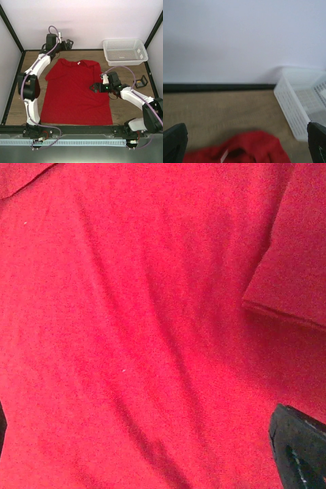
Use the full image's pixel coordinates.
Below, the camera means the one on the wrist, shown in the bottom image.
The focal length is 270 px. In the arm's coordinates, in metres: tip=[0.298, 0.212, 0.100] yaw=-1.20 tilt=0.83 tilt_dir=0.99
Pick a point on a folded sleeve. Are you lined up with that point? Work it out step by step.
Folded sleeve: at (313, 265)
Going straight down, the gripper lands at: (217, 405)
Offset right in the picture ≈ 0.058 m
Offset up in the picture ≈ 0.078 m
Picture right, in the arm's axes = (cos(yaw), sin(yaw)) = (cos(-1.20), sin(-1.20)) = (0.362, -0.932)
Picture up, in the arm's axes = (-sin(yaw), cos(yaw)) = (0.932, 0.362)
Move = offset right × picture right + offset up × picture up = 0.058 × (0.362, -0.932) + 0.078 × (0.932, 0.362) = (0.094, -0.026) m
Target = tip + move = (0.298, 0.212) + (0.094, -0.026) = (0.392, 0.186) m
Distance to move = √(0.094² + (-0.026)²) = 0.098 m
Lined up (within 0.02 m)? 0.098 ≥ 0.02, so no
